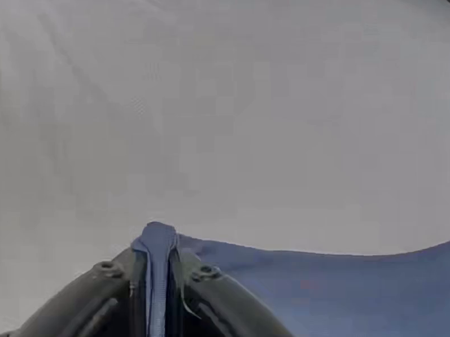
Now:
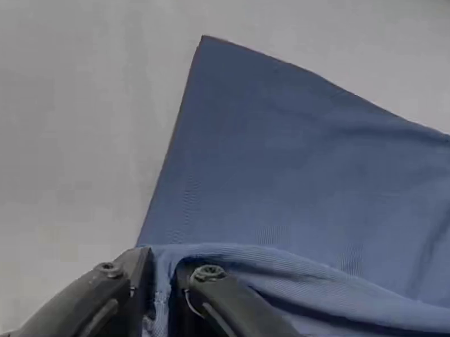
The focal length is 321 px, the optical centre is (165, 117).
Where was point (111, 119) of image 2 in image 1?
out of view
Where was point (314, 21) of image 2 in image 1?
[174, 52]
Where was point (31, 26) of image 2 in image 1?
out of view
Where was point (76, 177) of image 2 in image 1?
out of view
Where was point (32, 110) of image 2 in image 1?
out of view
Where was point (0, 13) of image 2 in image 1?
out of view
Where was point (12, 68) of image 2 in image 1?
out of view
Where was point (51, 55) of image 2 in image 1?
out of view
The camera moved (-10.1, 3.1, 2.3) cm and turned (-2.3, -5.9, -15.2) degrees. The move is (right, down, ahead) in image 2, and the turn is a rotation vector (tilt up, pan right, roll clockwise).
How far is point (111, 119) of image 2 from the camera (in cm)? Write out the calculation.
Same point in image 1: out of view, so can't triangulate
Depth ~ 18.8 cm
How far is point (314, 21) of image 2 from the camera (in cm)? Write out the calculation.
Same point in image 1: (174, 52)
Lens distortion: too large to triangulate
Depth ~ 32.7 cm
